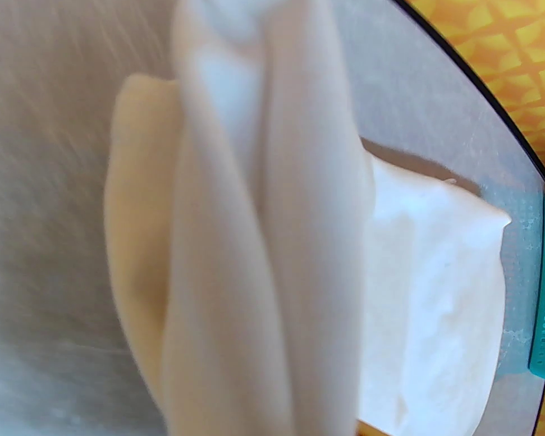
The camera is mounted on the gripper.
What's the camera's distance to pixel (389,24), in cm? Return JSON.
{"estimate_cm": 23.7}

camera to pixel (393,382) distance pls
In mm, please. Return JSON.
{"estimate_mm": 198}

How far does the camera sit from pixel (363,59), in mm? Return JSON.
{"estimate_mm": 218}

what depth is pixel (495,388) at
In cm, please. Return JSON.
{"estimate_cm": 34.5}

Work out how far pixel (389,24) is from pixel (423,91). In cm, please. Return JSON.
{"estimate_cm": 5.8}

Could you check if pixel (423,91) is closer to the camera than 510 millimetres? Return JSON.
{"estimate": true}

